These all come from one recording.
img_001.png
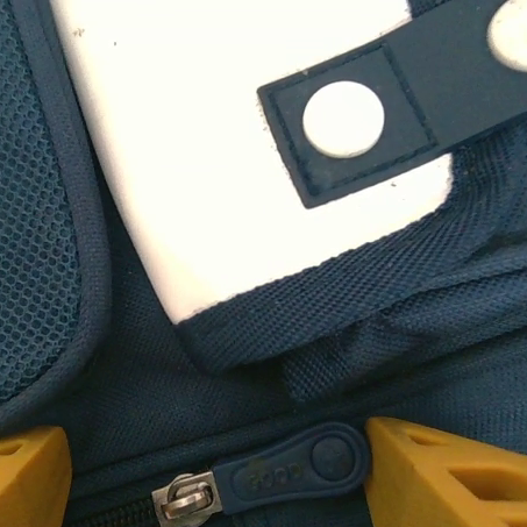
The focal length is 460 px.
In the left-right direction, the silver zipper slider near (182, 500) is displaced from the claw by 0.6 cm left.
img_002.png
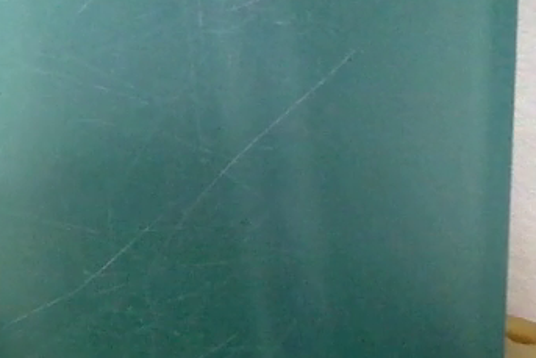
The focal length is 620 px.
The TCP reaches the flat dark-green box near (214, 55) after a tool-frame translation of 0.0 cm left, 4.7 cm up and 0.4 cm back.
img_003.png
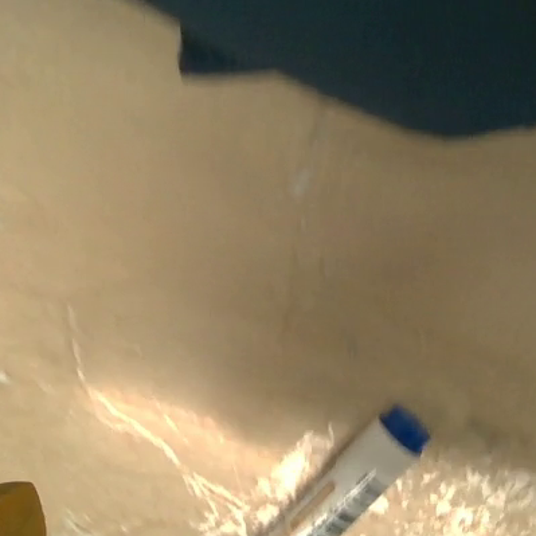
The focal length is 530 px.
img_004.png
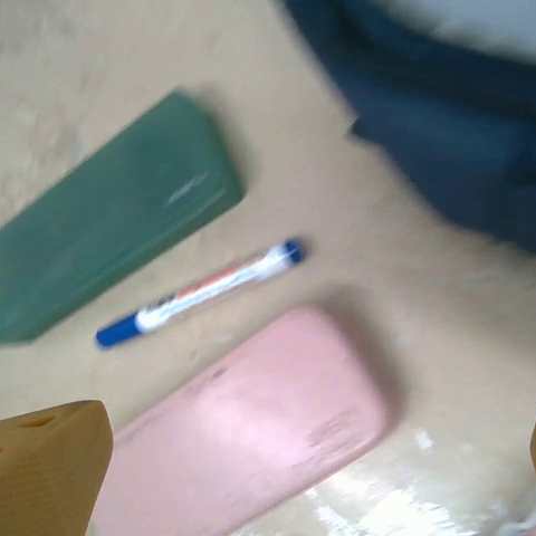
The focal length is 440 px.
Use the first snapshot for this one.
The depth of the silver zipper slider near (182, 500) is 9.1 cm.
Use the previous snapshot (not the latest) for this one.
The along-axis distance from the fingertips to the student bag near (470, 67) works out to 7.3 cm.
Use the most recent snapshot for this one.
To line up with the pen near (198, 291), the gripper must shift left.
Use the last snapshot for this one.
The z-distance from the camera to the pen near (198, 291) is 23.8 cm.
